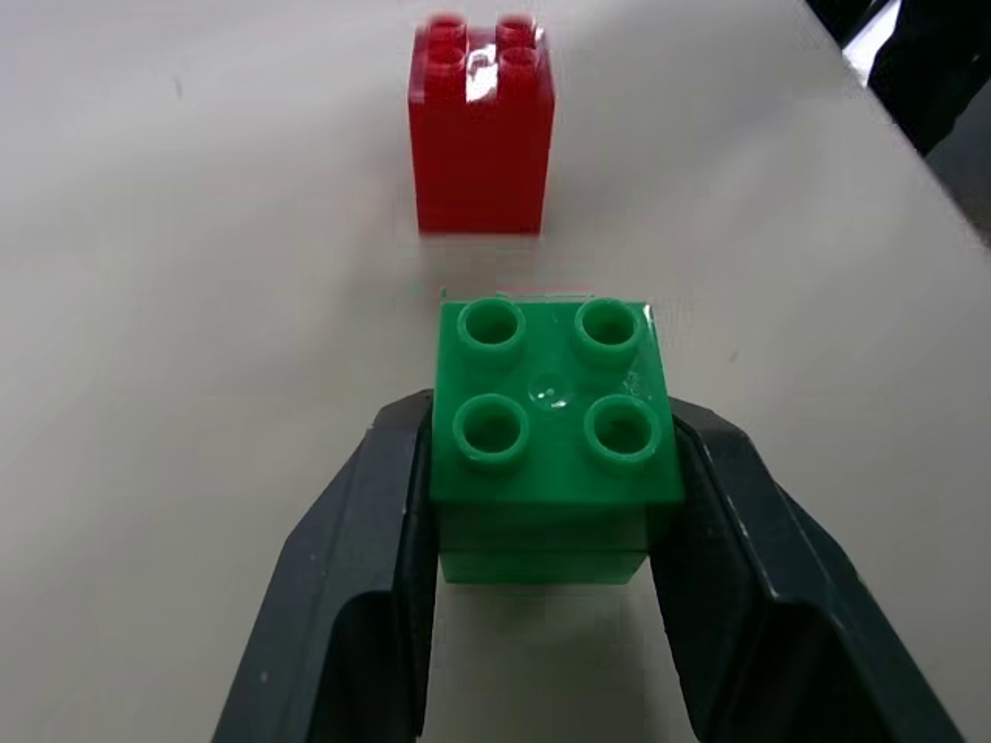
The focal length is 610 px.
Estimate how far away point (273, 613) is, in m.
0.060
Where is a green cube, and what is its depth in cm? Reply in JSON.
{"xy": [553, 434], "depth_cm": 7.9}
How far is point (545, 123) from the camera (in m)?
0.142
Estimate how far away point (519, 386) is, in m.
0.083
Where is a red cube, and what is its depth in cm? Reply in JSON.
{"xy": [479, 121], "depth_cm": 14.2}
